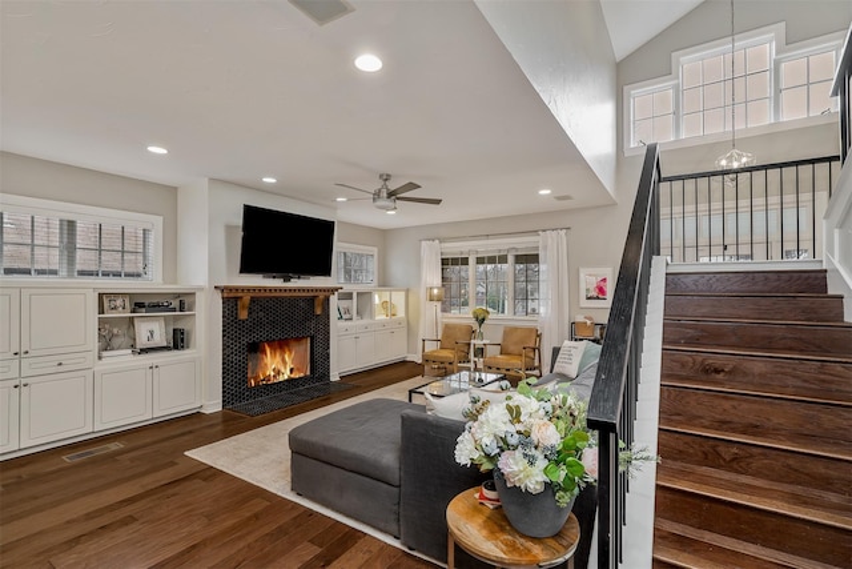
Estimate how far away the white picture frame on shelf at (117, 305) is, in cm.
428.7
